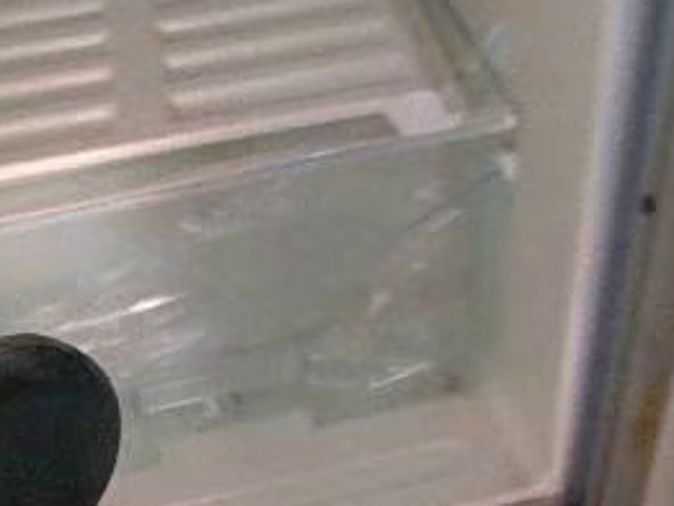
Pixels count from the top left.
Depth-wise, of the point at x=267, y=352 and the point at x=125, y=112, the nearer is the point at x=125, y=112.
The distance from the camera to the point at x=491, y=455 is 65 centimetres.
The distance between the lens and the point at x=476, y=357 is 67 centimetres.
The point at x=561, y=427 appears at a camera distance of 59 centimetres.
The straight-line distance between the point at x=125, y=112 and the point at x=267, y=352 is 18 centimetres.
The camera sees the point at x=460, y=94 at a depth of 54 centimetres.
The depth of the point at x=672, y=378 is 46 centimetres.
